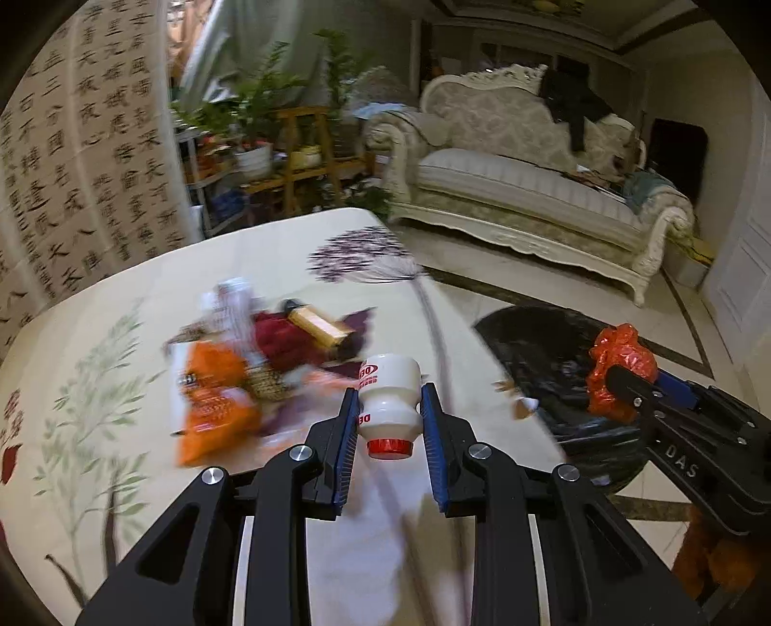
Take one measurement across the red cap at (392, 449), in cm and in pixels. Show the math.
True size ≈ 1.7 cm
Opposite edges: (367, 449), (412, 449)
Apparent size = 412 - 367 = 45 px
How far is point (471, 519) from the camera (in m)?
0.127
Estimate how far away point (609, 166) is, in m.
1.322
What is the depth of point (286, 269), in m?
0.292
